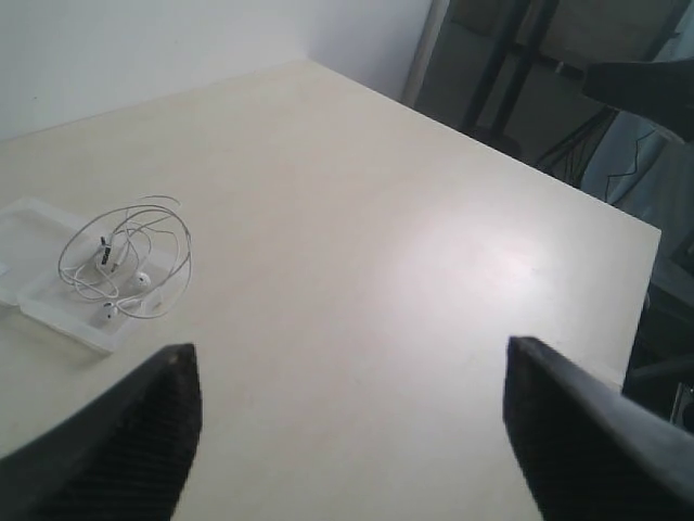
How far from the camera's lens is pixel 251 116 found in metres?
0.799

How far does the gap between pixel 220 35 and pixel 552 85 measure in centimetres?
319.1

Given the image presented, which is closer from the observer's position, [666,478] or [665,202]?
[666,478]

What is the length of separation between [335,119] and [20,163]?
449 millimetres

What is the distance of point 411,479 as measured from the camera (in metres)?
0.407

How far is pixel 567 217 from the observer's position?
2.584 ft

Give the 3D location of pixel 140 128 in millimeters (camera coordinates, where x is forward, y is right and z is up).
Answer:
(701, -267, 140)

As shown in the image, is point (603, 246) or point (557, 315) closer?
point (557, 315)

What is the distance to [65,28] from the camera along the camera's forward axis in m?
0.604

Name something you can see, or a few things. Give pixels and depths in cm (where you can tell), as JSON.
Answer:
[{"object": "cable", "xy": [125, 259]}, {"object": "case", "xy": [33, 284], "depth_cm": 46.1}]

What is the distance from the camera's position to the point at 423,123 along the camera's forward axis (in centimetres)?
93.3

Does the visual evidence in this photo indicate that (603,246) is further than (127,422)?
Yes

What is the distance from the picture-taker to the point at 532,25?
8.347ft

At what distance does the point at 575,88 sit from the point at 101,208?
11.556 ft

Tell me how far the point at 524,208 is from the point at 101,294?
1.876 ft

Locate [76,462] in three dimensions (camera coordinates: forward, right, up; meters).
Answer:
(0.072, -0.036, -0.030)

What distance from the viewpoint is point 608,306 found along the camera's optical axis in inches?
25.14

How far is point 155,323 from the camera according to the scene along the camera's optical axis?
0.464m
